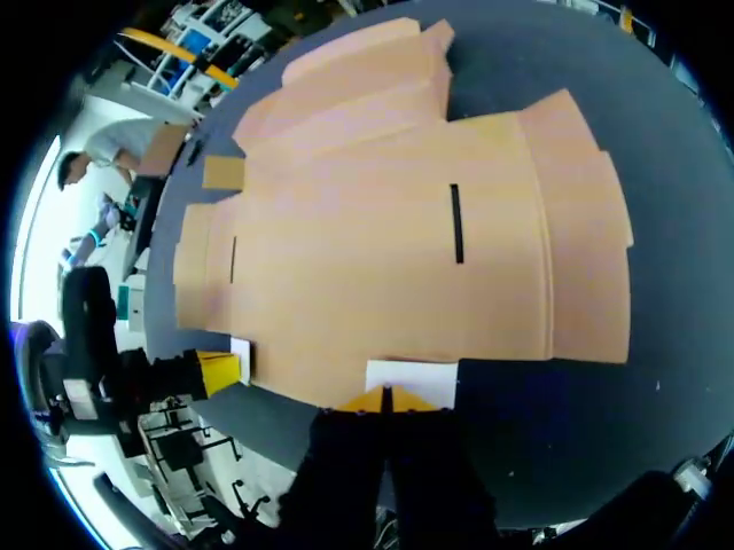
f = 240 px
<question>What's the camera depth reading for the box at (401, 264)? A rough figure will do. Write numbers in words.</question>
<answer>One hundred twenty-four millimetres.</answer>
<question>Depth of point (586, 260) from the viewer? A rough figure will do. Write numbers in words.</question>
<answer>Eighty-five millimetres.</answer>
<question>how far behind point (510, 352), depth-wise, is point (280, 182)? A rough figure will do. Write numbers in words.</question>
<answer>Seventy-five millimetres.</answer>
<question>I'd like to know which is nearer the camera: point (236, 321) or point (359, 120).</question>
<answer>Point (359, 120).</answer>
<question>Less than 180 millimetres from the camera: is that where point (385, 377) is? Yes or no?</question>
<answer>Yes.</answer>
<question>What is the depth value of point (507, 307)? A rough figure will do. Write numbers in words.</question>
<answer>One hundred one millimetres.</answer>
